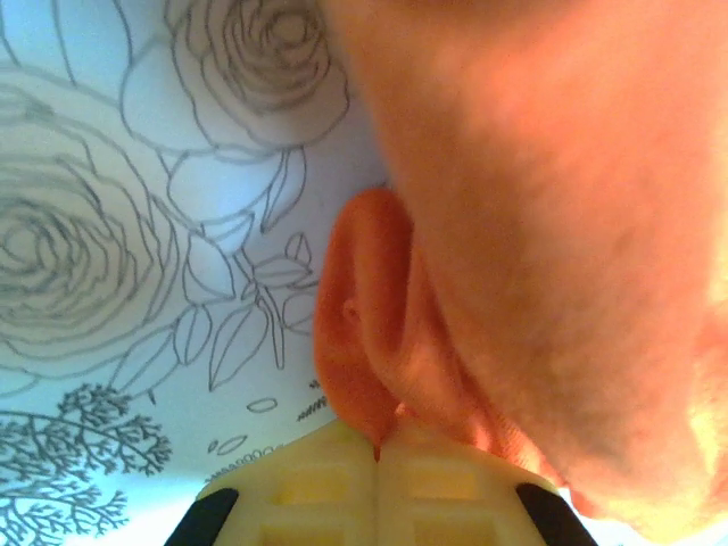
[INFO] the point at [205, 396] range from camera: 3 inches
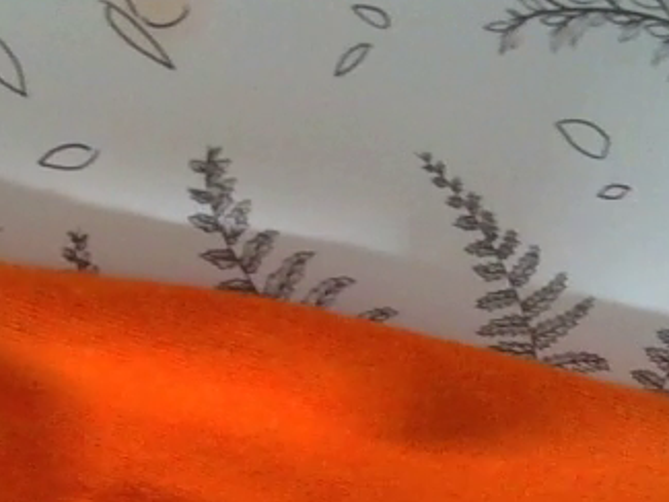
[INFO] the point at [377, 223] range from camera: 4 inches
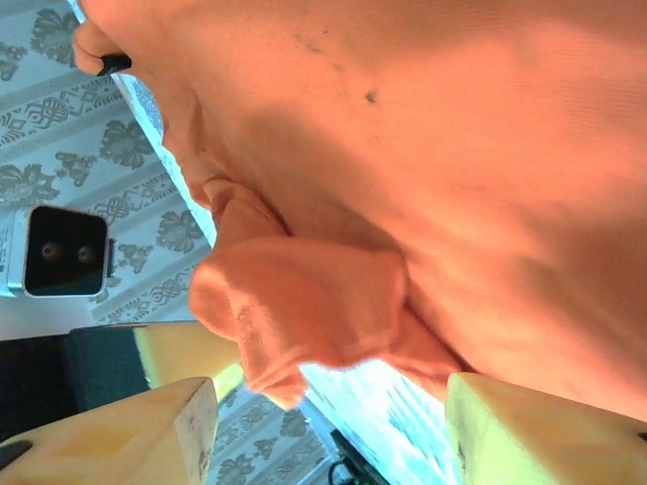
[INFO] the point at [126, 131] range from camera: 21 inches
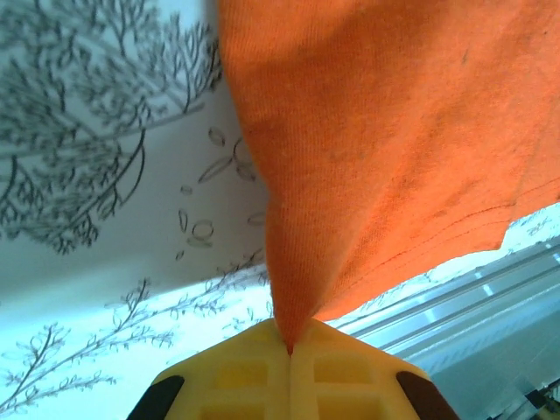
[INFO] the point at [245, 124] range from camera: 3 inches
